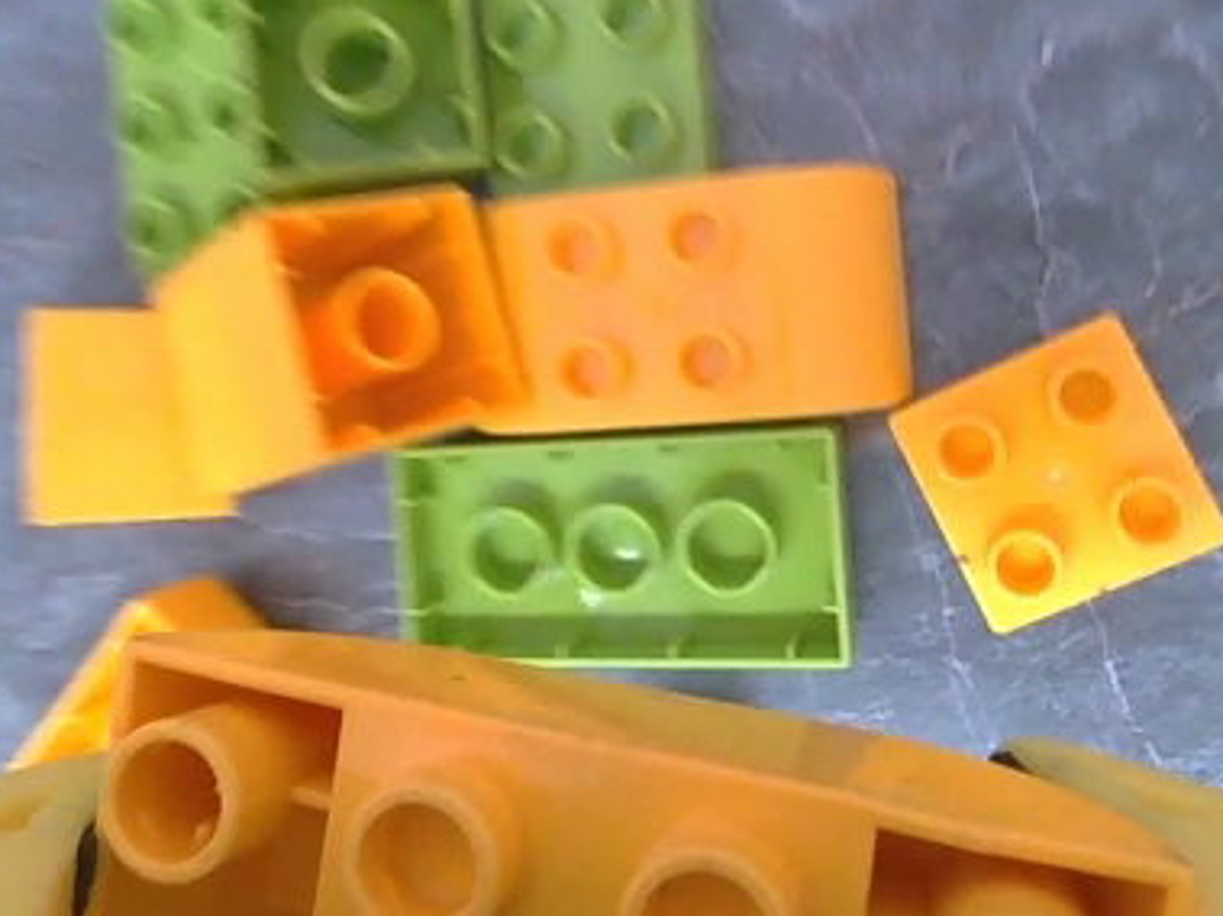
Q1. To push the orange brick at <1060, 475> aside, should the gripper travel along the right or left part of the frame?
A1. Right

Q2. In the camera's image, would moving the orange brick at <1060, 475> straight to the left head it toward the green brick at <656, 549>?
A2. Yes

